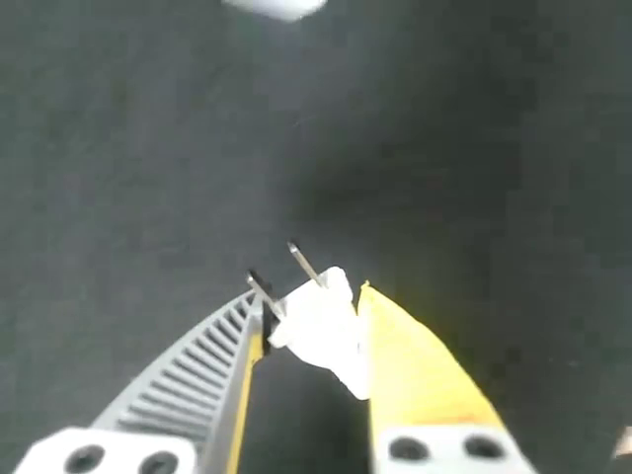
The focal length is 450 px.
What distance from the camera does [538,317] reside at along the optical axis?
6.82 inches

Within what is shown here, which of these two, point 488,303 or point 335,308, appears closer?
point 335,308

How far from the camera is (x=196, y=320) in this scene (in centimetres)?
16.2

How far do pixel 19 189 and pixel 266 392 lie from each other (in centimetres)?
11.1

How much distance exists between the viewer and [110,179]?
15.4 centimetres

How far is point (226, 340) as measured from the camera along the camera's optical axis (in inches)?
4.10

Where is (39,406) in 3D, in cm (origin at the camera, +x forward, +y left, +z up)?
(16.1, 9.5, -6.3)

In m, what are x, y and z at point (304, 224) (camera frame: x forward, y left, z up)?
(0.161, 0.000, 0.003)

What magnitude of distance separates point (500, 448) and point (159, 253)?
0.401ft

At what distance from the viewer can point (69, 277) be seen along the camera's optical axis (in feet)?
0.513

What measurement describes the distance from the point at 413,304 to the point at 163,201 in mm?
98

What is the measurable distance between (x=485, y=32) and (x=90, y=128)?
5.52 inches

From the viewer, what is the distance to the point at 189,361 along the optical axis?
0.096 m

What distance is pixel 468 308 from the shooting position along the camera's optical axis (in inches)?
6.71

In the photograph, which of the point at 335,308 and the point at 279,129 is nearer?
the point at 335,308

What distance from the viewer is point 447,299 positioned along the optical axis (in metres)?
0.169

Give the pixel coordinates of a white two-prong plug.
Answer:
(324, 328)

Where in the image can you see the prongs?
[305,264]
